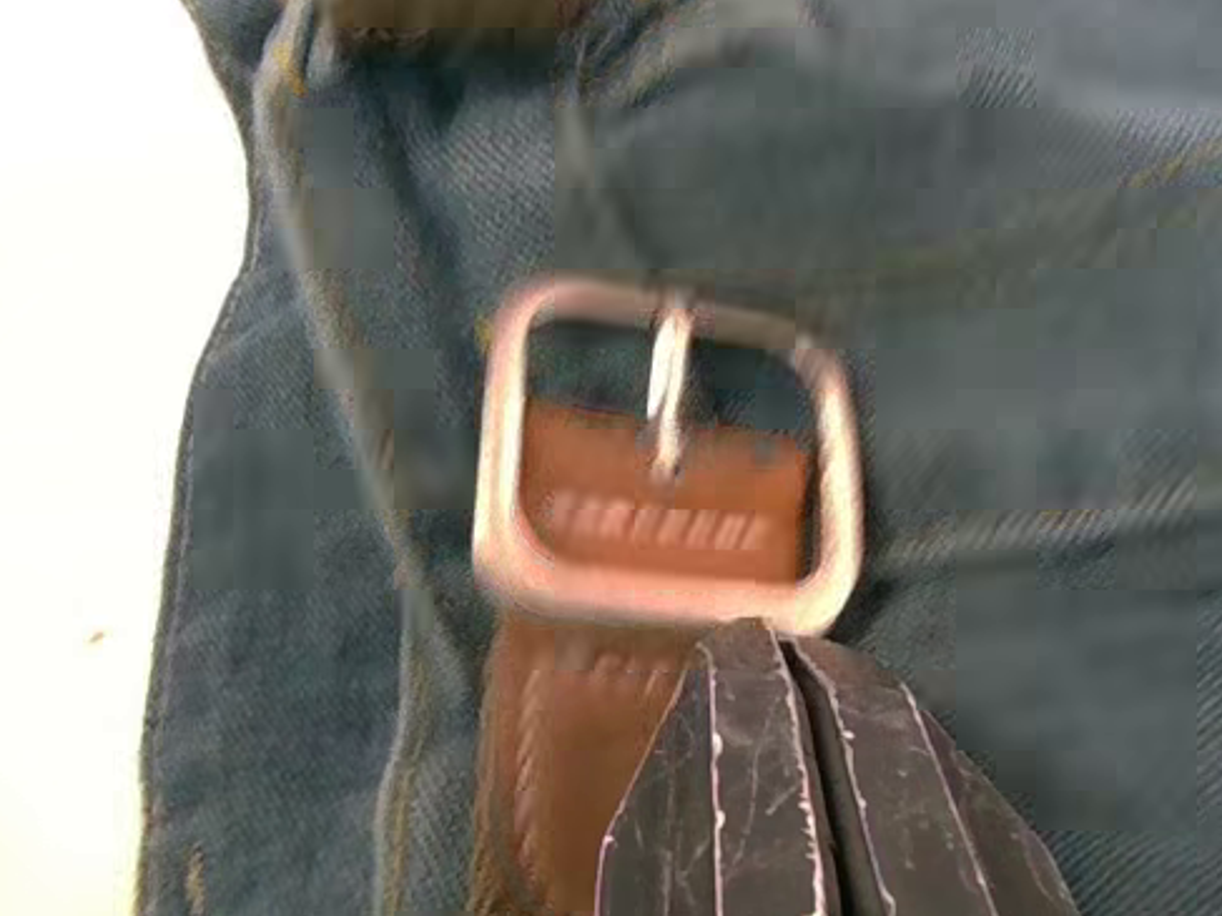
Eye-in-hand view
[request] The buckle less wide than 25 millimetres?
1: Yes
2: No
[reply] 2: No
